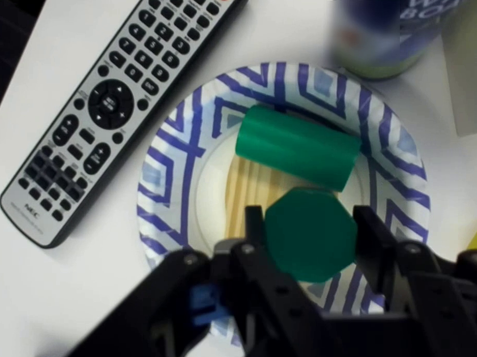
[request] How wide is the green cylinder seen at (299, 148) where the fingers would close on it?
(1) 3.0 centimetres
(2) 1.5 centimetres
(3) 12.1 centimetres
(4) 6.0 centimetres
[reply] 1
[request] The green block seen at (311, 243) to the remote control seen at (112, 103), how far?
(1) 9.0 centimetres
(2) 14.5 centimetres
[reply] 2
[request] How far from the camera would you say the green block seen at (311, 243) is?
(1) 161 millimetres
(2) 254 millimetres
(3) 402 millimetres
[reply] 1
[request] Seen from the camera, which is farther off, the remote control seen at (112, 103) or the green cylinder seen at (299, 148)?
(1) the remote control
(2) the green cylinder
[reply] 1
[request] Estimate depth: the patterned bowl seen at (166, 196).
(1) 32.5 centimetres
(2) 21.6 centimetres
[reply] 2
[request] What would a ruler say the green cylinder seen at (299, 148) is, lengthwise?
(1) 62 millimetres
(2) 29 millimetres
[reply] 1
